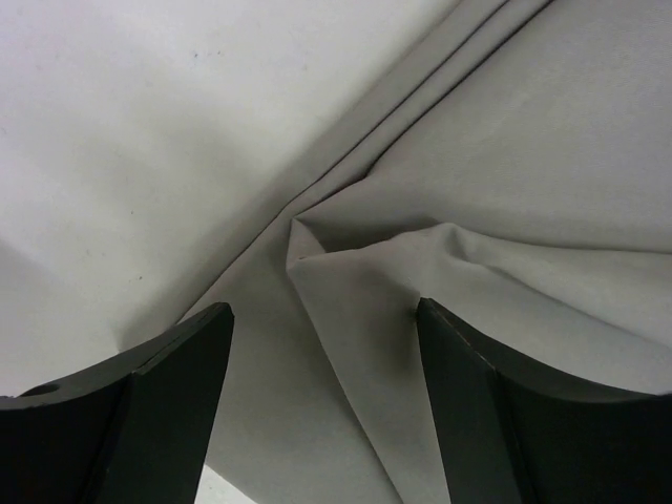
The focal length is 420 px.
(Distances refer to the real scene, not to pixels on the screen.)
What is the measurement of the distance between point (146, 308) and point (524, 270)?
157mm

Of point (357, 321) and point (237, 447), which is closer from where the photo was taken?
point (357, 321)

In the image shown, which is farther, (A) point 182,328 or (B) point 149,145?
(B) point 149,145

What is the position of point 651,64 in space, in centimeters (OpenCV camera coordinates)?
(13.0, -7.9, 17.0)

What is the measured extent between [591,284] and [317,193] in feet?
0.375

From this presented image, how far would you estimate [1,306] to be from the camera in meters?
0.172

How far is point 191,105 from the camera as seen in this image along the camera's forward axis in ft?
0.539

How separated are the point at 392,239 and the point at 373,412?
0.072 m

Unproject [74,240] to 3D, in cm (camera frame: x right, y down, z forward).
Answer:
(-10.9, -0.6, 17.0)

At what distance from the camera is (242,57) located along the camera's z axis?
0.533 feet

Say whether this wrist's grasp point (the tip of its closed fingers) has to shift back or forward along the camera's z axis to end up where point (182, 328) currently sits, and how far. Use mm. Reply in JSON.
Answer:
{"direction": "back", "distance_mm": 35}

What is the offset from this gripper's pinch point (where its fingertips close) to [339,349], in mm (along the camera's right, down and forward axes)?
(6, 17, 13)

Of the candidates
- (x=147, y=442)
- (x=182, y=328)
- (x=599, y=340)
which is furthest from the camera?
(x=599, y=340)

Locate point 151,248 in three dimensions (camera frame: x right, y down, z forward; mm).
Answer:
(-78, -3, 173)

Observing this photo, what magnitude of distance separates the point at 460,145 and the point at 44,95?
16.3 centimetres

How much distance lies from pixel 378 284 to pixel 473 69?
0.094 metres

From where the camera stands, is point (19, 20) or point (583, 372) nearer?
point (19, 20)

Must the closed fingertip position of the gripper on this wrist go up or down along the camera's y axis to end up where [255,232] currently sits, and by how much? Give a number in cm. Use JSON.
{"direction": "up", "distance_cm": 2.9}

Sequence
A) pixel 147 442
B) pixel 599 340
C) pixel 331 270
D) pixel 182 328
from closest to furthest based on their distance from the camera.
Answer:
pixel 147 442
pixel 182 328
pixel 331 270
pixel 599 340

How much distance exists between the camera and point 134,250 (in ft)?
0.567

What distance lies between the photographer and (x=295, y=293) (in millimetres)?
172

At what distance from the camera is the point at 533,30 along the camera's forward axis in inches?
6.43

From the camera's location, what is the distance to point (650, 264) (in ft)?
0.573

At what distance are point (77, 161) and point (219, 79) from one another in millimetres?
66

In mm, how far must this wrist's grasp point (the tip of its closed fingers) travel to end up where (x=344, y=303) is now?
11

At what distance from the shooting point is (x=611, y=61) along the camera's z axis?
0.169 m

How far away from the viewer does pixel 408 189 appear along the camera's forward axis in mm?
158
